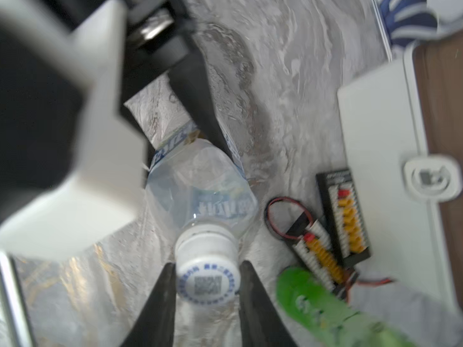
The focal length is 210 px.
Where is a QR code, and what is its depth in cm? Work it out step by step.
Pixel: (207, 283)
Edge pixels: (194, 285), (221, 284)
Span in pixels = √((221 - 194)² + (285 - 284)²) = 27 px
Actual span ≈ 1.1 cm
Depth = focal length · actual span / span in pixels = 210 · 1.1 / 27 = 8.6 cm
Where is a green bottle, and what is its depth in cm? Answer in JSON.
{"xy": [342, 326], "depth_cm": 23.2}
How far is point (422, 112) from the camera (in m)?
0.268
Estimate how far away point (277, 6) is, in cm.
38.7
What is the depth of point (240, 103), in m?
0.353
